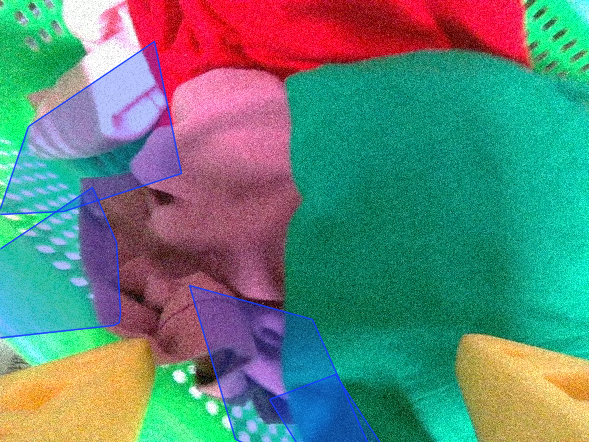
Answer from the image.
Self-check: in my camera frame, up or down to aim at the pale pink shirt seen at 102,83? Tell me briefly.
Up.
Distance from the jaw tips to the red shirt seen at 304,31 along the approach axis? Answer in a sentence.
The red shirt seen at 304,31 is 7.7 centimeters ahead.
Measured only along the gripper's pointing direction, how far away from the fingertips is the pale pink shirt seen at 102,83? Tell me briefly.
Estimated 10.4 centimeters.
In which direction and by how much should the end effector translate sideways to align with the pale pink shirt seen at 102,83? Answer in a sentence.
I'd say 9.2 centimeters left.
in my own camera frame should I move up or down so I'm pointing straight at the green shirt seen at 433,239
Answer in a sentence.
Head up to aim at the green shirt seen at 433,239.
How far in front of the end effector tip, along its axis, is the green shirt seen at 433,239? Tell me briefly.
Around 1.6 centimeters forward.
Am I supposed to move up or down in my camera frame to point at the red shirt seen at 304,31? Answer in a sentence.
The gripper should go up.
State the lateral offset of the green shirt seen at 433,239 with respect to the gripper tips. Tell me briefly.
Probably 3.5 centimeters right.
